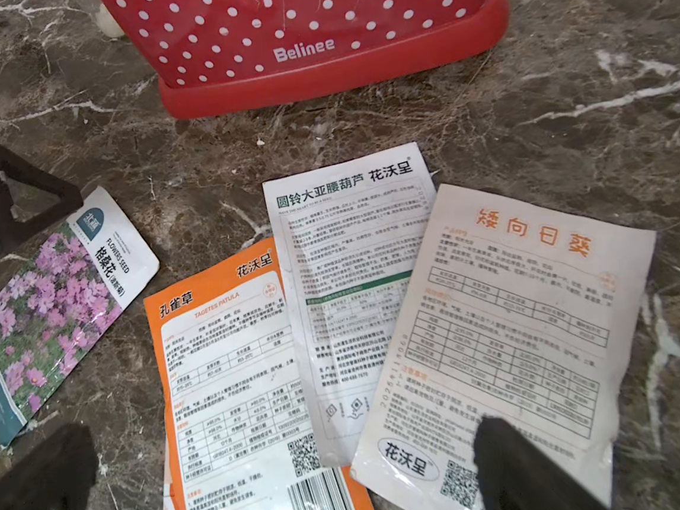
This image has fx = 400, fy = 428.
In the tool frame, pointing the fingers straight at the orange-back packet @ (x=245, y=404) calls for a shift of 1 inch left and 5 inches down.
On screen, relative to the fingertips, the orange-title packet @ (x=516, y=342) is higher.
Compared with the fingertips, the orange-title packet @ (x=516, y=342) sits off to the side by 5 inches right.
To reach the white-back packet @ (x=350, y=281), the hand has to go right.
